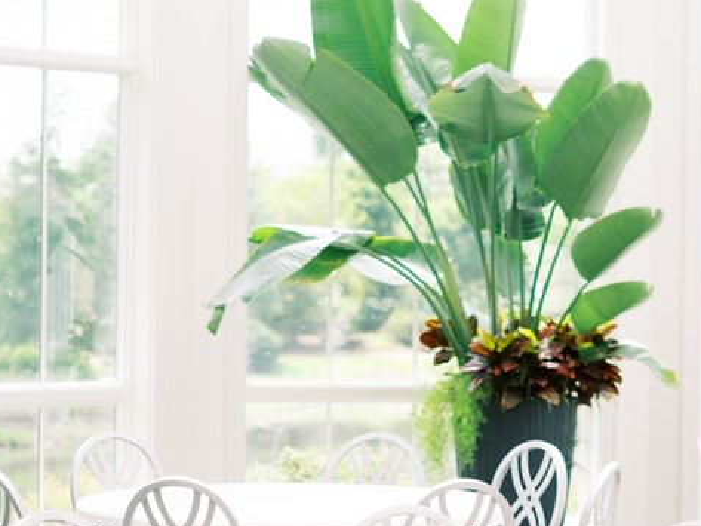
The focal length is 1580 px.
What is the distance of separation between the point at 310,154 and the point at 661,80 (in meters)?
1.58

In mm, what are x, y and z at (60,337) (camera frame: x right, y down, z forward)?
(-1188, 304, 6522)

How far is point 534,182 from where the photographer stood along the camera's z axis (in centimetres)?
617

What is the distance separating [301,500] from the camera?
4873 mm

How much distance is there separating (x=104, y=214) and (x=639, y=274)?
2.31 metres

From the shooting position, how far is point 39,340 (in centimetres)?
647

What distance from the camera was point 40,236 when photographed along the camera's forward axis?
6.49m

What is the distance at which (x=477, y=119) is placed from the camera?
226 inches

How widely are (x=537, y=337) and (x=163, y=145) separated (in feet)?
5.68

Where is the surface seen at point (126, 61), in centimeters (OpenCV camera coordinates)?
(-92, -83, 658)

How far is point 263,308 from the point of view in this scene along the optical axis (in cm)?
676

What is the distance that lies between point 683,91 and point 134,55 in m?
2.38

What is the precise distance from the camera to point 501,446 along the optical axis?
6077 mm

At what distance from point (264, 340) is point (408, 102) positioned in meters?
1.28

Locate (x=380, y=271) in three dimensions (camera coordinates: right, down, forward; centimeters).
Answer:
(12, 4, 631)

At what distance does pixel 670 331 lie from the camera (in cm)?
693

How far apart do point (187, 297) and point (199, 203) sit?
0.39 meters

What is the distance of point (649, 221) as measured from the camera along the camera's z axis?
19.8ft
